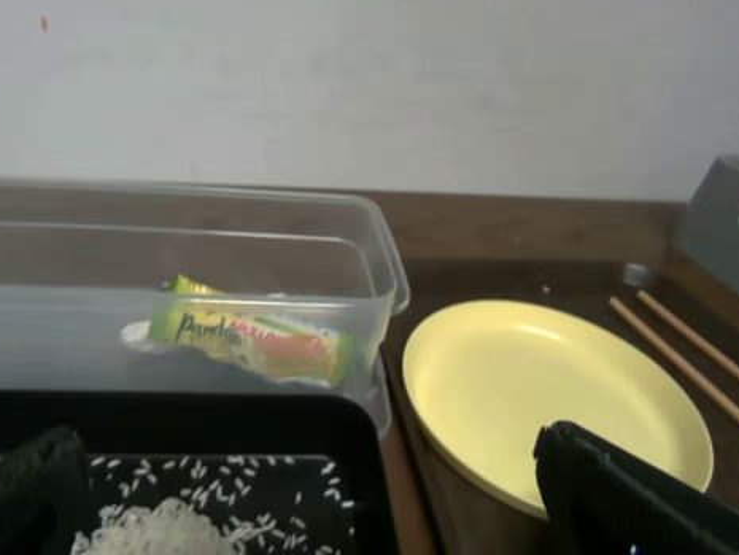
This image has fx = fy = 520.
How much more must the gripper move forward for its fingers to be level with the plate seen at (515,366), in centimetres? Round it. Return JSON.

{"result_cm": 23}

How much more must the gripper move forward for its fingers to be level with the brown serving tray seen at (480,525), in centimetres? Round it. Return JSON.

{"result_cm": 11}

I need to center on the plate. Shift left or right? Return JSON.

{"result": "right"}

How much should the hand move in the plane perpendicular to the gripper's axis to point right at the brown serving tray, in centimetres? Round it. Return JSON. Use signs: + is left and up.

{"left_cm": -9, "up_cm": -16}

